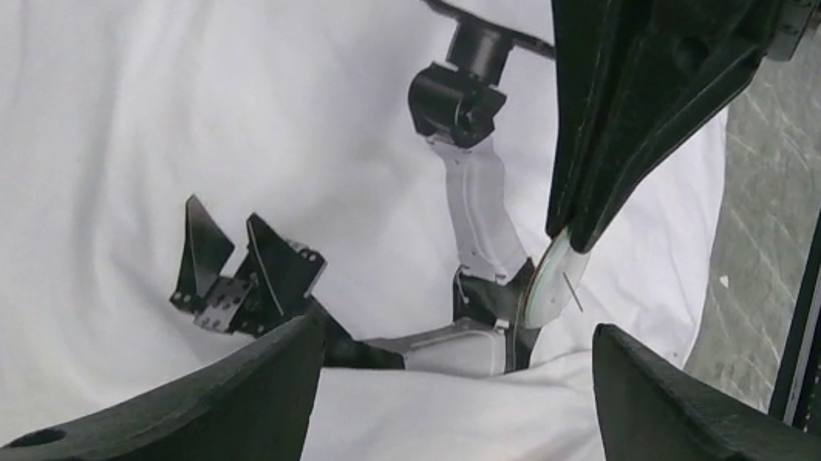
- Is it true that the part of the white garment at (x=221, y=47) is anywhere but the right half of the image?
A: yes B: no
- A
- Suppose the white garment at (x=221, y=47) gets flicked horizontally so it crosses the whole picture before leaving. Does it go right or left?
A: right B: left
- A
